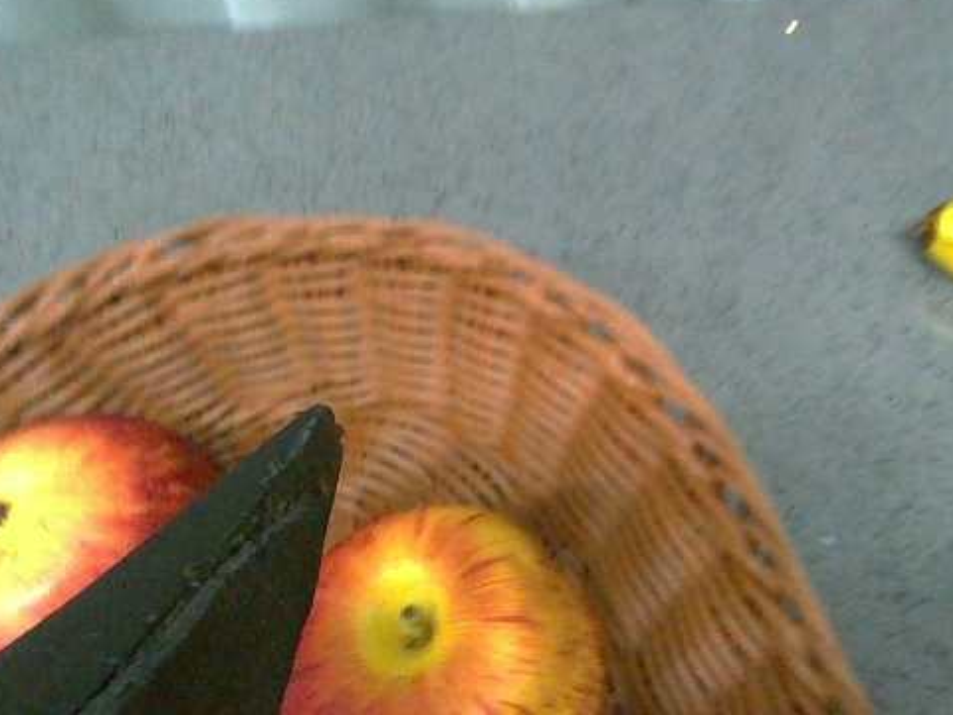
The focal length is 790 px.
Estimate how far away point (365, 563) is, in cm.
17.5
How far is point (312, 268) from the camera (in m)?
0.230
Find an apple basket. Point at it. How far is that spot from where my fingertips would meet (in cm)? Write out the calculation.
Where the fingertips would meet: pixel (657, 418), depth ≈ 10.2 cm
Apple basket: pixel (490, 383), depth ≈ 23.8 cm
Ahead = object depth - fingertip depth = 23.8 - 10.2 = 13.6 cm
Right of the fingertips ≈ -3.8 cm
Down from the fingertips ≈ 1.8 cm
Distance = √(ahead² + right² + down²) = √(13.6² + (-3.8)² + 1.8²) = 14.2 cm
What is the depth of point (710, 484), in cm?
19.4
